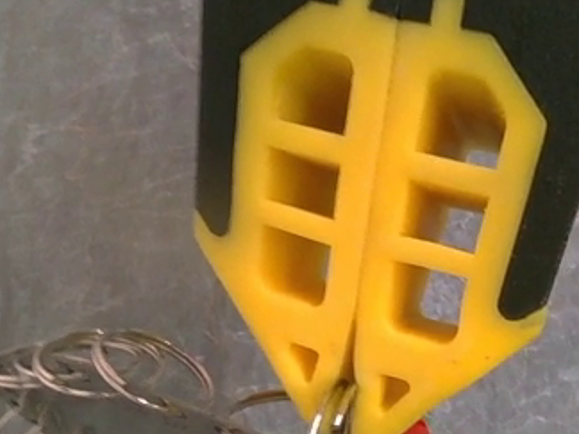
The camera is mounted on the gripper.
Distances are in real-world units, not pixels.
- Euclidean the spot at pixel (222, 158)–the spot at pixel (524, 295): 4.5 centimetres
- camera depth of the spot at pixel (222, 158): 9.9 centimetres
- true distance the spot at pixel (59, 327) to the spot at pixel (29, 384): 2.9 centimetres
- the spot at pixel (59, 327) depth value: 29.6 centimetres
